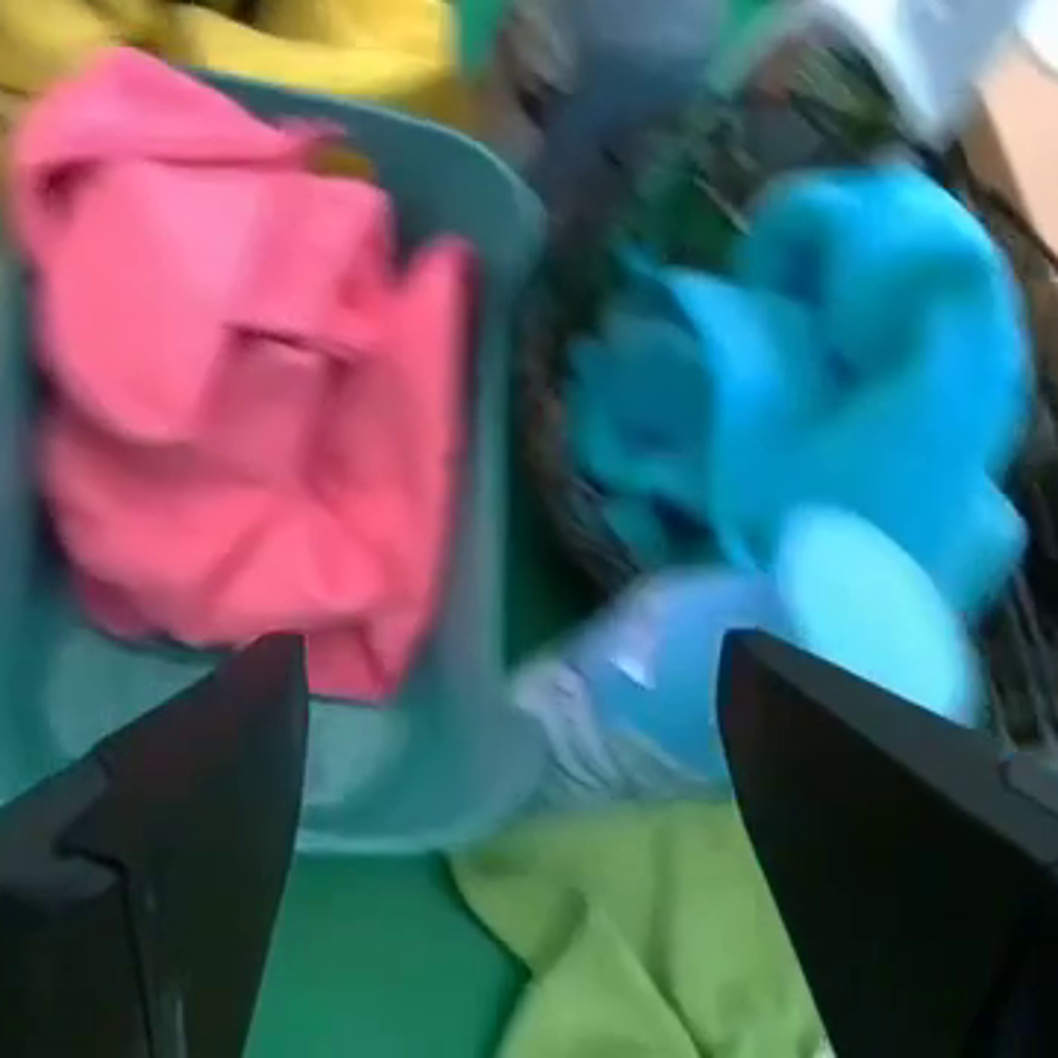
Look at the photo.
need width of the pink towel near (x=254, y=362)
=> Approx. 16.0cm.
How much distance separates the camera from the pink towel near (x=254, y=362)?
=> Approx. 34.0cm.
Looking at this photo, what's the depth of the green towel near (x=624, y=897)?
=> Approx. 40.8cm.
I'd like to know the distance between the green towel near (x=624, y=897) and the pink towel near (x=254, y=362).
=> Approx. 26.9cm.
